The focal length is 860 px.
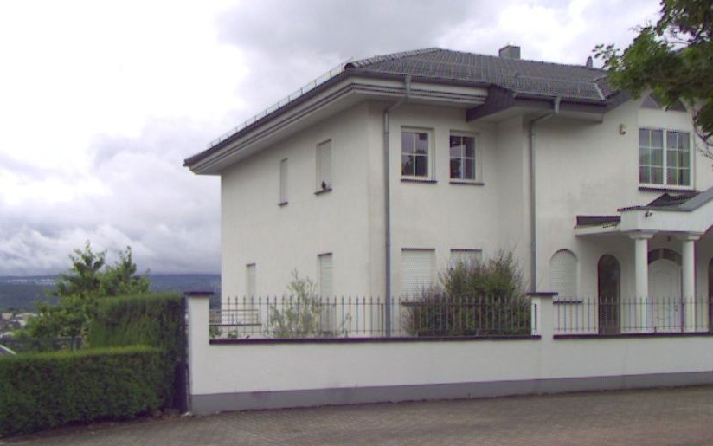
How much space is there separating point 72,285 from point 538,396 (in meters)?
17.9

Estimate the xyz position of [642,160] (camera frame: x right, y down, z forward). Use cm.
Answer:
(733, -150, 2351)

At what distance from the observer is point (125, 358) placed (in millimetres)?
12138

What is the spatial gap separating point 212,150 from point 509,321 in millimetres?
13117

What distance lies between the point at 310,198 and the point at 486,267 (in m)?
6.05

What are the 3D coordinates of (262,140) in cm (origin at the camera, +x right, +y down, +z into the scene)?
(-281, -232, 2546)

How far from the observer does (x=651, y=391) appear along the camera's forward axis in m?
16.1

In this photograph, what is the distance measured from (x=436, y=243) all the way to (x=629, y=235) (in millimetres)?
5125

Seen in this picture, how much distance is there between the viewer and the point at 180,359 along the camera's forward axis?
13390 mm

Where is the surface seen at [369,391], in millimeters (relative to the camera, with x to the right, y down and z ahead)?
(206, 2695, 14207)

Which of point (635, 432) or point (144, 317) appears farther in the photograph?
point (144, 317)

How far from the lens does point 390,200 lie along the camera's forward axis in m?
20.9

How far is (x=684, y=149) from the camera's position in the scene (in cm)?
2459

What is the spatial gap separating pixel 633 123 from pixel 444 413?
41.1 ft

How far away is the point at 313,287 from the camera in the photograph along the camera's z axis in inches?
924

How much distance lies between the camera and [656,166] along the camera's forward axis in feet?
78.0

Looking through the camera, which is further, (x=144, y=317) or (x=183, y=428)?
(x=144, y=317)

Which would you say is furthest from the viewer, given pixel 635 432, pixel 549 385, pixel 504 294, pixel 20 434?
pixel 504 294

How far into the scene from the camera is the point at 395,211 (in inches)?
827

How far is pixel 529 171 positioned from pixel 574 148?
1469mm

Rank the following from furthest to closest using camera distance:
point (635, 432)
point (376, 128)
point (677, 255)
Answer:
point (677, 255), point (376, 128), point (635, 432)

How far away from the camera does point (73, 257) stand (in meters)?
27.1

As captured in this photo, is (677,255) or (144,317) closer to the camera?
(144,317)
